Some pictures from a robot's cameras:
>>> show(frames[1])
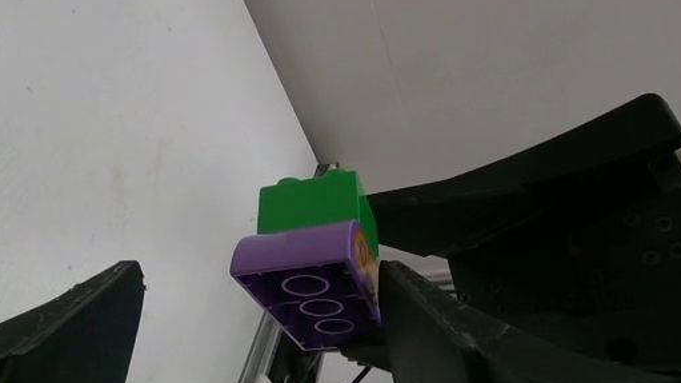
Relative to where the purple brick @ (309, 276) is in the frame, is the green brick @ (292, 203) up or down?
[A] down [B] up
[B] up
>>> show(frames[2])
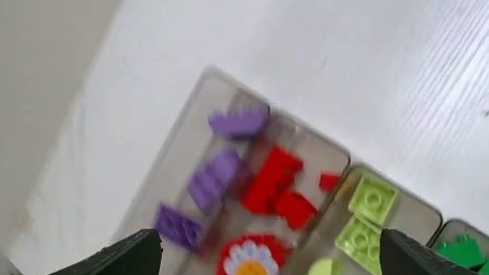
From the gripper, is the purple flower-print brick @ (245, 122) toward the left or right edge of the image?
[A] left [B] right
[A] left
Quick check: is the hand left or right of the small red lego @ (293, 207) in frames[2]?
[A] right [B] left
[B] left
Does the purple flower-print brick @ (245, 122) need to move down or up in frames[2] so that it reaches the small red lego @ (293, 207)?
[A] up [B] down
[B] down
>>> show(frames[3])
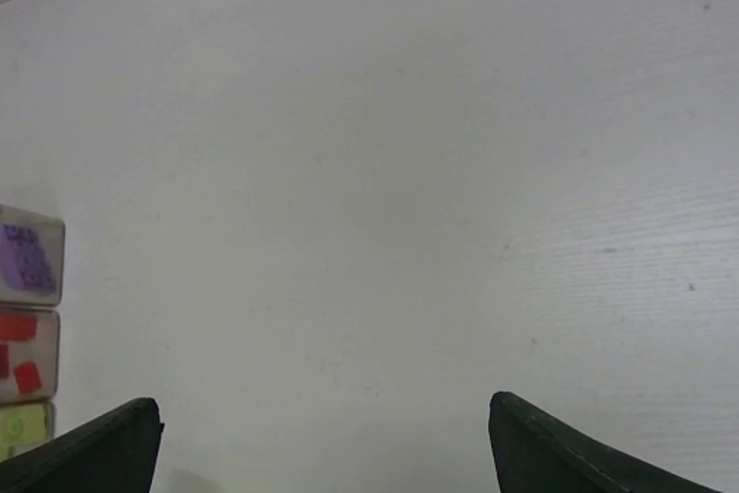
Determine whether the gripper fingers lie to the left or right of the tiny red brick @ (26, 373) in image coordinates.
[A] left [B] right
[B] right
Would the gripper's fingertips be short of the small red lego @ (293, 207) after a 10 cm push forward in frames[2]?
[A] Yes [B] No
[A] Yes
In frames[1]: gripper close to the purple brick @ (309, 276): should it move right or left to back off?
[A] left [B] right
[A] left
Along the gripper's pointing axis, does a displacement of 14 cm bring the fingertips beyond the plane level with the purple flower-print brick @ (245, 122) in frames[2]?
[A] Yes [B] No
[B] No
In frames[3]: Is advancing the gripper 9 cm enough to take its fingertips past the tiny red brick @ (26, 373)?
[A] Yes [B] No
[B] No
